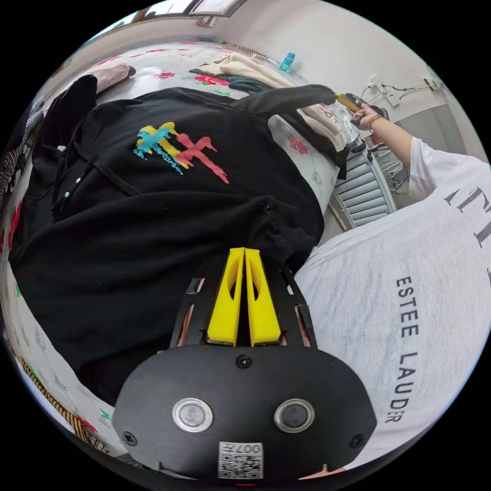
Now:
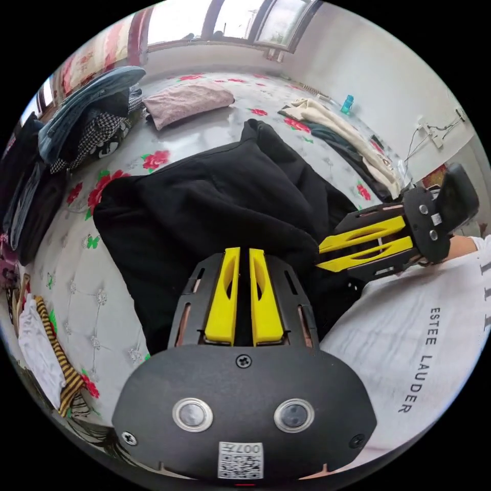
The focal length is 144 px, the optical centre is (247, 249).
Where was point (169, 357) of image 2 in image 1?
on the gripper
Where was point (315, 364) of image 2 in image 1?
on the gripper
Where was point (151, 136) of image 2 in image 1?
out of view
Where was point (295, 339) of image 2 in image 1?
on the gripper
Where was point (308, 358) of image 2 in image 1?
on the gripper
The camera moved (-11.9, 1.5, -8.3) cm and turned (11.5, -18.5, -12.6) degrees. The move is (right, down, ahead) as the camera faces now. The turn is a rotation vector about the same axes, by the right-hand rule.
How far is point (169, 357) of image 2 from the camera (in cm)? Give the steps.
Same point in image 1: it moves with the camera, so can't triangulate
Depth by eye ≈ 4.5 cm
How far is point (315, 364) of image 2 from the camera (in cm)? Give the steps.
Same point in image 1: it moves with the camera, so can't triangulate
Depth by eye ≈ 4.4 cm
